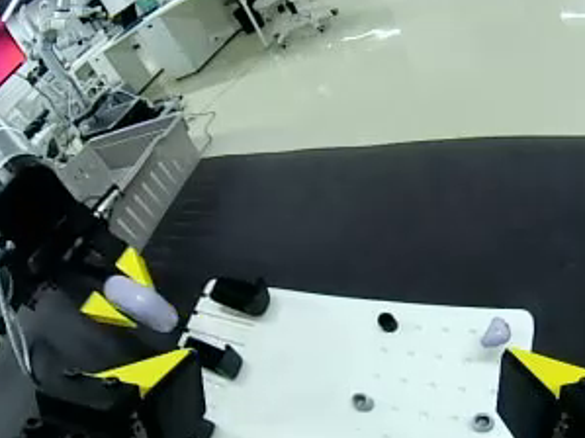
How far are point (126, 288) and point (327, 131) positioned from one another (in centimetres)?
178.1

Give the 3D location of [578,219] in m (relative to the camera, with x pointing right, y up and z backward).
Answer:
(0.212, -0.002, -0.257)

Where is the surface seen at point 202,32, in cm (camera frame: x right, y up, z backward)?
(-95.2, 183.1, -376.9)

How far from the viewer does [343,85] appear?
2202 mm

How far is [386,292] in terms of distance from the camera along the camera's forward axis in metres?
0.308

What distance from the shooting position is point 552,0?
1.812 metres

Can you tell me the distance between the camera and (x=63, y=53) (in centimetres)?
258.1

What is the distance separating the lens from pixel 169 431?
0.087 meters

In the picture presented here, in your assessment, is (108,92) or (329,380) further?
(108,92)

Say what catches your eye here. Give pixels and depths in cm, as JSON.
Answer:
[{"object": "board", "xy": [390, 380], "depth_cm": 25.6}, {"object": "held case", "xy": [134, 302], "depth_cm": 26.8}]

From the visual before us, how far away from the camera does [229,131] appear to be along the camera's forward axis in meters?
2.489

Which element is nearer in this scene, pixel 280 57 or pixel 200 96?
pixel 280 57

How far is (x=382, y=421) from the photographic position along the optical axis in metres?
0.240

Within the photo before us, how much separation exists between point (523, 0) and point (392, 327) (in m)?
2.529

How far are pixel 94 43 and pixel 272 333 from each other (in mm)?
4944

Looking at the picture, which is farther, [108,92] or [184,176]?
[108,92]

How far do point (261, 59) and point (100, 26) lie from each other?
5.221 ft

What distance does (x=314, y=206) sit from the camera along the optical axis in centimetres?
41.8
